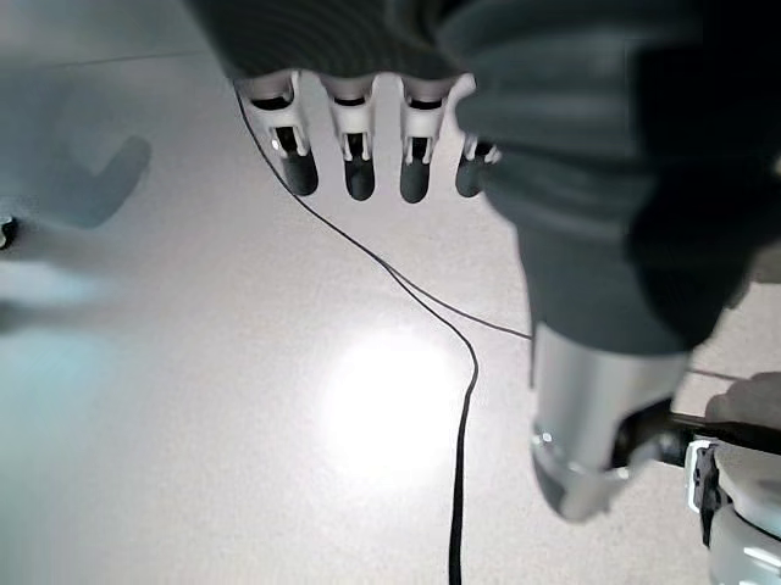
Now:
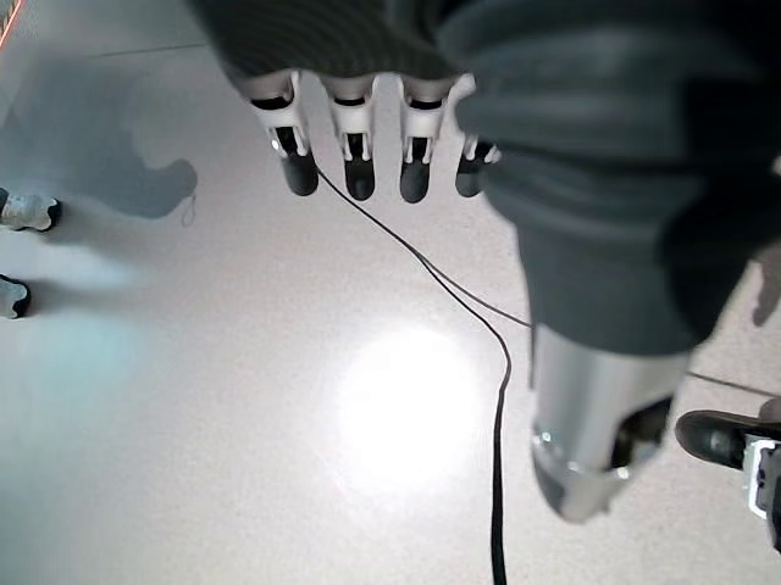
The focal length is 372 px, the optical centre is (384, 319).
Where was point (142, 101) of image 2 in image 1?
[101, 113]
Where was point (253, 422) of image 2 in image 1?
[224, 440]
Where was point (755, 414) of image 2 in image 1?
[703, 414]
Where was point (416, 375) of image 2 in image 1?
[386, 387]
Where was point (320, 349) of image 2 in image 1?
[290, 363]
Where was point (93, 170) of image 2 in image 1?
[51, 183]
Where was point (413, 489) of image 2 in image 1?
[385, 501]
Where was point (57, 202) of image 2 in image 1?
[13, 219]
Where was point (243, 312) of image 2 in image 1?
[211, 328]
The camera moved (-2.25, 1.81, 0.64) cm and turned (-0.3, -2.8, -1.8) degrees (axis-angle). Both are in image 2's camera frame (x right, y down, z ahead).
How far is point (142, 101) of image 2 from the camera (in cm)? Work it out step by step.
Match in image 1: (101, 113)
Lens distortion: small
Corrected for the turn = (101, 113) rotated by (0.3, 2.8, 1.8) degrees = (134, 109)
Parallax in x = 134 - 142 = -8 px, too small to triangulate
Estimated depth ≈ 105.5 cm
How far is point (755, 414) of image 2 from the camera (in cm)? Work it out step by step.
Match in image 1: (703, 414)
Lens distortion: small
Corrected for the turn = (703, 414) rotated by (0.3, 2.8, 1.8) degrees = (732, 427)
Parallax in x = 732 - 755 = -23 px
Pixels from centre = 732 - 384 = 348 px
Depth = (focal length × move right - pixels from centre × move ahead) / parallax = (372 × (-2.25) - 348 × 0.64) / (-23) = (-837 - 222.72) / (-23) = -1059.72 / (-23) = 46.1 cm
